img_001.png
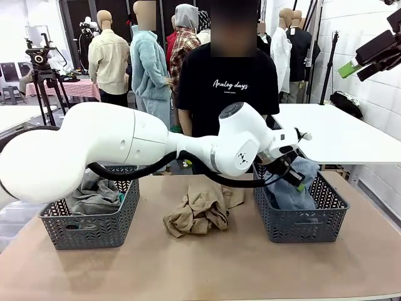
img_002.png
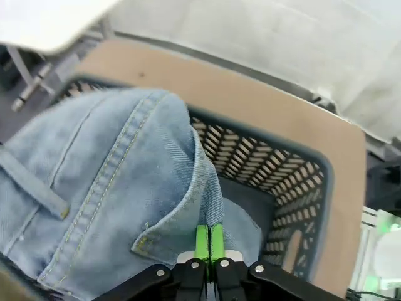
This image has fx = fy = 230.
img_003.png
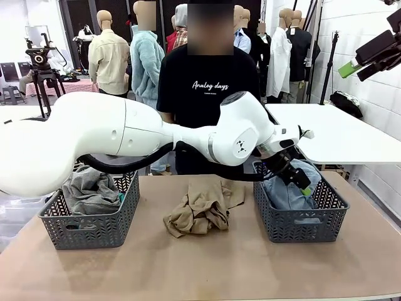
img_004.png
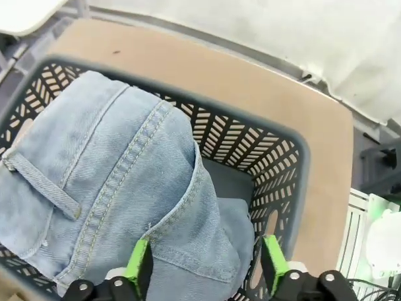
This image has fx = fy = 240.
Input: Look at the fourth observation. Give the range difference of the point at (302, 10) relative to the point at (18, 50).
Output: -261 mm
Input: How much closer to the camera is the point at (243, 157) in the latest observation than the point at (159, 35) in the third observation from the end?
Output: 719 mm
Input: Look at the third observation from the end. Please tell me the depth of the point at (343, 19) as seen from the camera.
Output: 647 mm
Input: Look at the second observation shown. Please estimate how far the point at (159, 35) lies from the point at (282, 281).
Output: 1174 mm
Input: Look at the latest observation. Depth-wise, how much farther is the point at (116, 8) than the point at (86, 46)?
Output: 590 mm
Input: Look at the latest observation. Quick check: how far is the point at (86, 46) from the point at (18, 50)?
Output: 1124 mm
